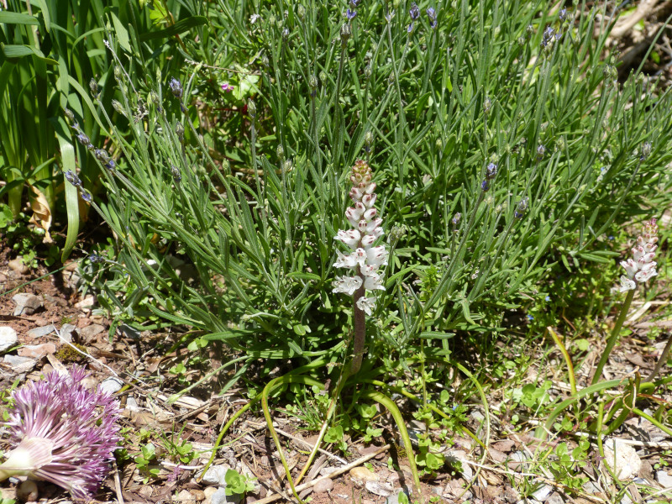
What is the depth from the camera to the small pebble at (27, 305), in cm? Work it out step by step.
Edges: (12, 300), (43, 300)
Actual span across the view ≈ 2.7 cm
Span in pixels = 43 - 12 = 31 px
Focal length ≈ 1030 px
Distance from the camera = focal length · actual span / span in pixels = 1030 · 2.7 / 31 = 89.7 cm
